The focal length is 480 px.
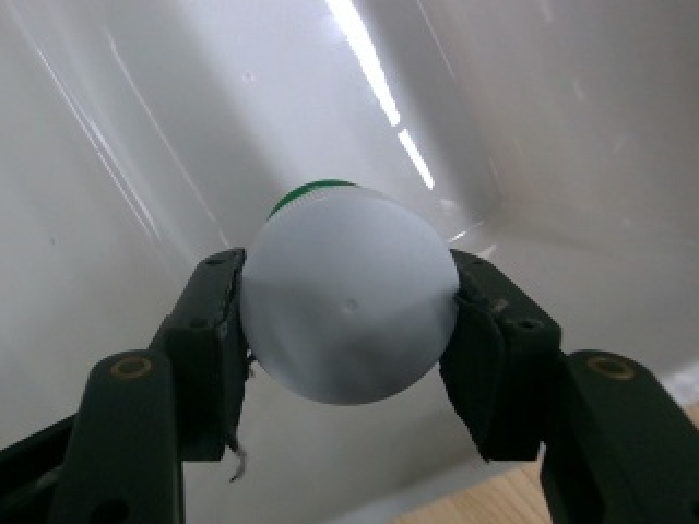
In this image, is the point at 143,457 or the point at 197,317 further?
the point at 197,317

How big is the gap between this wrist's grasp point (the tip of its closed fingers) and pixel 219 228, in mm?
112

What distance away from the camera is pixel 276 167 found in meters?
0.203

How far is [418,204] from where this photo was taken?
0.685 ft

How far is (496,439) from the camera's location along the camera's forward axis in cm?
7.8

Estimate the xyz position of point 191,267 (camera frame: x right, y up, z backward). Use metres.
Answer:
(-0.072, -0.003, -0.210)

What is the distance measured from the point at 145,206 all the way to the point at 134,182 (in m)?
0.011

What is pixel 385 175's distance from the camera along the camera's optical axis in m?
0.206

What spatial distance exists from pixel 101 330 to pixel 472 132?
0.538ft

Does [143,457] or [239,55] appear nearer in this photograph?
[143,457]

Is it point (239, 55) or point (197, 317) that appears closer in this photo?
point (197, 317)

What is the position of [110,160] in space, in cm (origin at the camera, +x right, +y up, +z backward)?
(-10.5, 4.4, -19.8)

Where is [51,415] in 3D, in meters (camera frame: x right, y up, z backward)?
(-0.081, -0.042, -0.121)

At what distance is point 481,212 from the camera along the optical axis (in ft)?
0.690

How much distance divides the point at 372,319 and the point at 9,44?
198 mm

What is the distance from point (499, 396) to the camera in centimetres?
7.5

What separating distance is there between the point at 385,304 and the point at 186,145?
14.9 centimetres

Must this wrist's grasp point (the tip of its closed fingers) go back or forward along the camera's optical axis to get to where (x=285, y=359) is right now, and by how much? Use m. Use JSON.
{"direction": "back", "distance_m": 0.027}

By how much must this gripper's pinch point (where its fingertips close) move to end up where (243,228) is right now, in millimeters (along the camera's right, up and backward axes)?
(-45, 22, -96)

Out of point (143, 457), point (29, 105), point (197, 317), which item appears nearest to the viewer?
point (143, 457)

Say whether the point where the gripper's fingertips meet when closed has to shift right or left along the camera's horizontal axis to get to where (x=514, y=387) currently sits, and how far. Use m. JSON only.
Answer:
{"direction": "right", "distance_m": 0.027}

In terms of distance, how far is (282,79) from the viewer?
19.5 cm

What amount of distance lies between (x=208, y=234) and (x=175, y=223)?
0.015 m

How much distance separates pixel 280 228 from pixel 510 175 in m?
0.148

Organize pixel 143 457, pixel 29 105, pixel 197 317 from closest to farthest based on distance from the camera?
1. pixel 143 457
2. pixel 197 317
3. pixel 29 105

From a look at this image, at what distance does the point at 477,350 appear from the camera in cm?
8.1

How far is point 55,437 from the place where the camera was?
0.063 m
